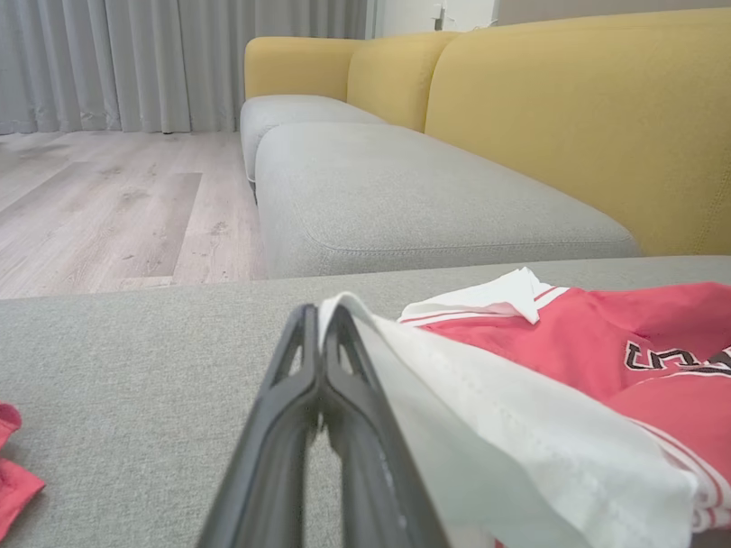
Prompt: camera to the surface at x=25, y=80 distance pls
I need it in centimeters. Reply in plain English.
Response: 285.7 cm.

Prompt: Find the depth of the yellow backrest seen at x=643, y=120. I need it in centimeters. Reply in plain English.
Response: 77.2 cm from the camera.

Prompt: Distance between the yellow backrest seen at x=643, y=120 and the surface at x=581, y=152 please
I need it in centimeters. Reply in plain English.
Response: Around 13.6 cm.

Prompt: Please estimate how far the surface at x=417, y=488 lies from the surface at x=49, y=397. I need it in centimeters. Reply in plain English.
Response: ~25.9 cm

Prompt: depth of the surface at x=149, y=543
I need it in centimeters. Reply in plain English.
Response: Close to 16.7 cm.

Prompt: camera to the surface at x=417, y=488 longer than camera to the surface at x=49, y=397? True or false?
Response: False

